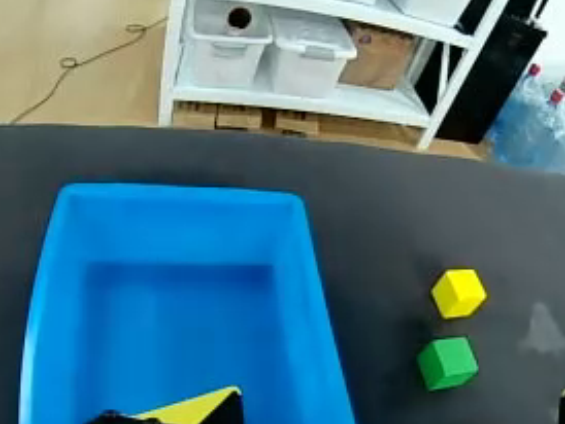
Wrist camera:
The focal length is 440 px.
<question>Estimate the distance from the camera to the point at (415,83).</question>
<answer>Roughly 1.9 m from the viewpoint.</answer>
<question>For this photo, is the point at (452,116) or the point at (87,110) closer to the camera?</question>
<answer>The point at (87,110) is nearer the lens.</answer>
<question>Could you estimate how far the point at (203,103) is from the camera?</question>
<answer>I'd say 1.7 m.</answer>
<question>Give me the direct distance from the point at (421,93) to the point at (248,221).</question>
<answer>Around 1.8 m.</answer>
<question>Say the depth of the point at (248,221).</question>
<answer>I'd estimate 0.3 m.</answer>
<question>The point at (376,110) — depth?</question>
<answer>The depth is 1.7 m.</answer>
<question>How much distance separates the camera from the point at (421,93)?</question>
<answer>1.9 m.</answer>
